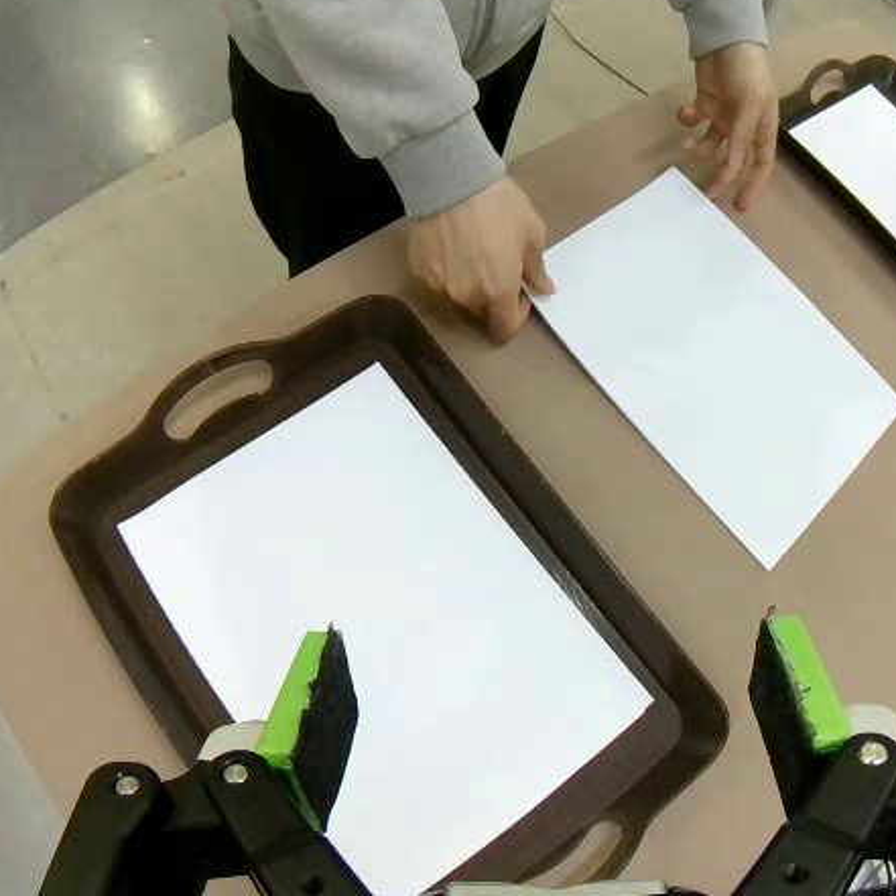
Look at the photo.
The width across the sheet located at (762, 407) works out to 294 mm.
The camera depth at the sheet located at (762, 407) is 558 mm.
